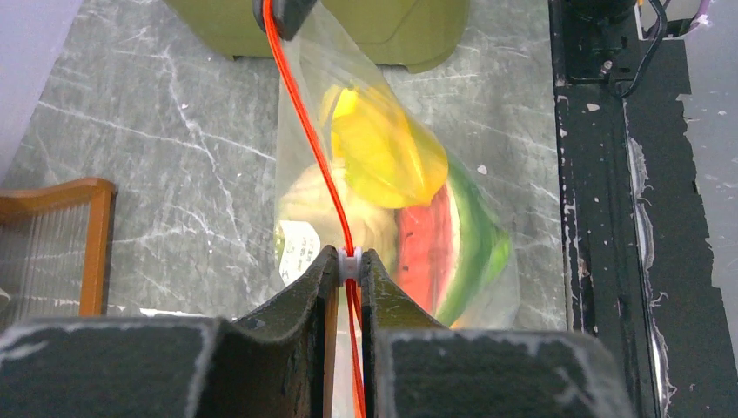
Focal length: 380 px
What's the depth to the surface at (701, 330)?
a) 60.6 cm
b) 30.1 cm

b) 30.1 cm

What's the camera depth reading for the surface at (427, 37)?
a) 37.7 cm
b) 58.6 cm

a) 37.7 cm

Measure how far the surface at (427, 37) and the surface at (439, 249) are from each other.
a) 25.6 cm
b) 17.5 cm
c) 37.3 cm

a) 25.6 cm

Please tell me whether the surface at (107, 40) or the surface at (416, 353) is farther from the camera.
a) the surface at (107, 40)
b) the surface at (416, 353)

a) the surface at (107, 40)

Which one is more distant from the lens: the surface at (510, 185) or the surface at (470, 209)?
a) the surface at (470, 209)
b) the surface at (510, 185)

b) the surface at (510, 185)

